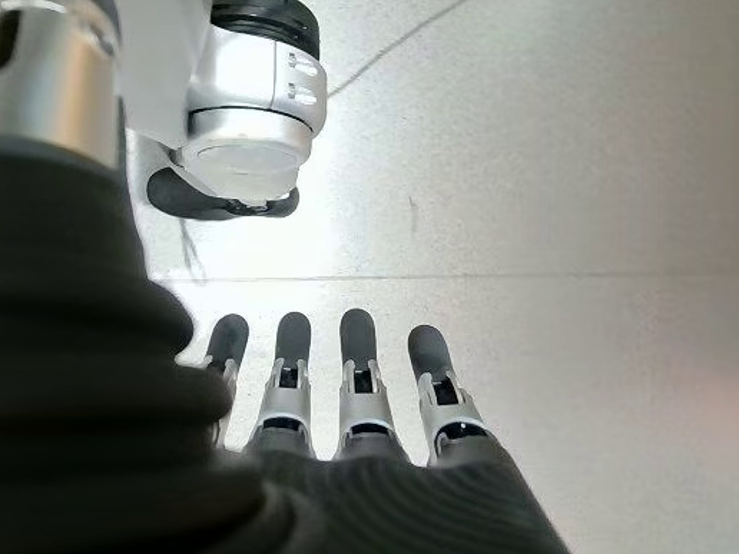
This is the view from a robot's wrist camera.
Query: what depth is the point at (x=689, y=83) at
Roughly is fine. Reply in plain English.
Result: Roughly 55cm.
Query: Which is the closer of the two, the point at (x=675, y=468) or the point at (x=610, y=42)? Reply in plain English.
Result: The closer one is the point at (x=610, y=42).
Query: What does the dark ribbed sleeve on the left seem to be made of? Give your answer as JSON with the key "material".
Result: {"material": "rubber"}
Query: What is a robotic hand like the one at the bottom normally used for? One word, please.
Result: Grasping
Query: camera to the floor @ (x=596, y=178) distance pls
Roughly is fine. Reply in plain English.
Result: Somewhere near 54cm.
Query: distance from camera to the point at (x=695, y=93)? Roughly is fine. Reply in plain English.
Result: The camera is 55cm from the point at (x=695, y=93).
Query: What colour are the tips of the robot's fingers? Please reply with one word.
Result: Black
